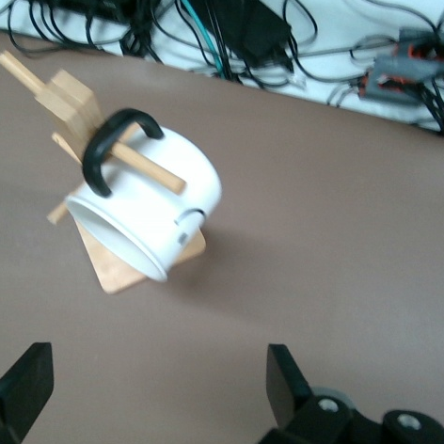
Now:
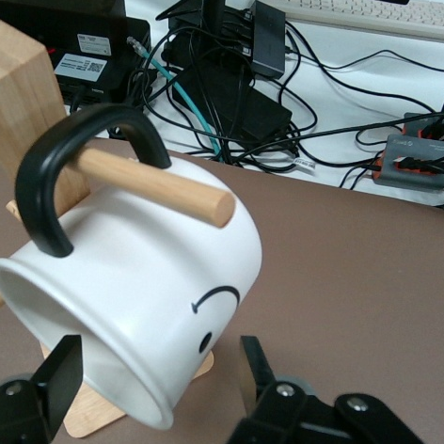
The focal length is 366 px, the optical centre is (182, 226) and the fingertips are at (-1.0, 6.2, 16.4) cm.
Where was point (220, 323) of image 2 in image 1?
[192, 228]
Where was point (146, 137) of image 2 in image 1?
[150, 127]
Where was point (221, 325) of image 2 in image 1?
[193, 229]
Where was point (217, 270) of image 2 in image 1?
[189, 201]
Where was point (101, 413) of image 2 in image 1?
[125, 276]
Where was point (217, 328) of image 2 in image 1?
[190, 231]
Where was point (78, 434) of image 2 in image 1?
[110, 291]
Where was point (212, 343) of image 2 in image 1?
[189, 239]
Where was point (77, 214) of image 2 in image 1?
[110, 170]
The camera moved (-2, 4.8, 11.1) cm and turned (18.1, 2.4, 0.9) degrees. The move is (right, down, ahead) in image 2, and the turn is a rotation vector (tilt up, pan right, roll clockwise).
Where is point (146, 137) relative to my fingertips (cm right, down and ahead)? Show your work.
Same point in image 1: (150, 127)
Lens distortion: small
Corrected for the turn = (150, 127) rotated by (-18.1, -2.4, -0.9) degrees = (135, 245)
Disparity in y = 245 - 137 = 108 px
Pixels from centre = 245 - 226 = 19 px
Depth = (focal length * move down - pixels from centre * move ahead) / disparity = (366 * 4.8 - 19 * 11.1) / 108 = (1756.8 - 210.9) / 108 = 1545.9 / 108 = 14.3 cm
Right of the camera = (x - centre x) * depth / focal length = (146 - 182) * 14.3 / 366 = -1.4 cm
Down from the camera = (y - centre y) * depth / focal length = (137 - 226) * 14.3 / 366 = -3.5 cm
From the fingertips = (right, down, depth) - fingertips = (-1.4, -3.5, 14.3) - (-1.0, 6.2, 16.4) = (-0.4, -9.7, -2.1) cm
Between the fingers? no
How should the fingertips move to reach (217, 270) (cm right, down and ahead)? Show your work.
Same point in image 1: (189, 201)
Lens distortion: small
Corrected for the turn = (189, 201) rotated by (-18.1, -2.4, -0.9) degrees = (174, 319)
Disparity in y = 319 - 270 = 49 px
Pixels from centre = 319 - 226 = 93 px
Depth = (focal length * move down - pixels from centre * move ahead) / disparity = (366 * 4.8 - 93 * 11.1) / 49 = (1756.8 - 1032.3) / 49 = 724.5 / 49 = 14.8 cm
Right of the camera = (x - centre x) * depth / focal length = (217 - 182) * 14.8 / 366 = 1.4 cm
Down from the camera = (y - centre y) * depth / focal length = (270 - 226) * 14.8 / 366 = 1.8 cm
From the fingertips = (right, down, depth) - fingertips = (1.4, 1.8, 14.8) - (-1.0, 6.2, 16.4) = (2.4, -4.4, -1.6) cm
Between the fingers? no
